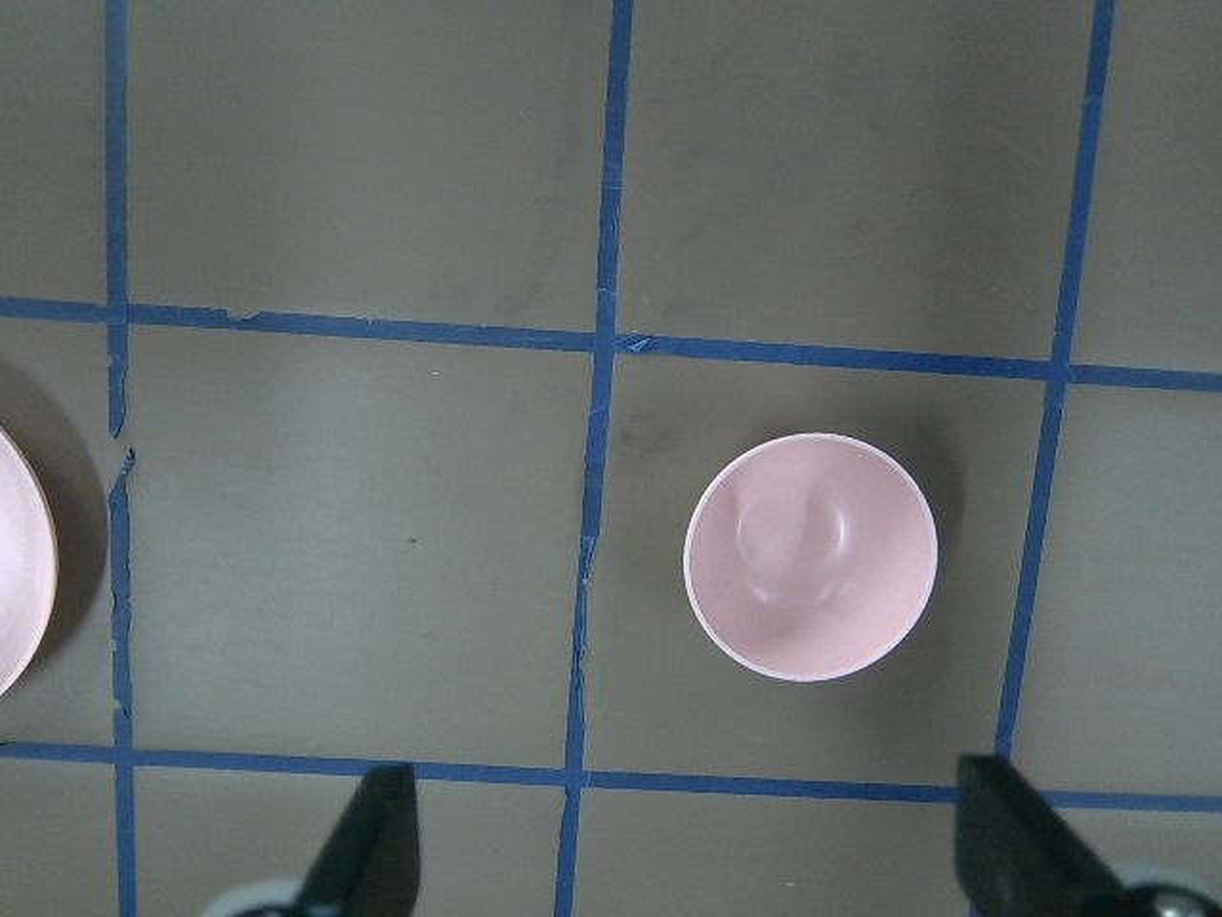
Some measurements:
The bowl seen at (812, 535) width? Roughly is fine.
Looks like 118 mm.
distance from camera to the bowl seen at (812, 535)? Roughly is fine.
It's roughly 467 mm from the lens.
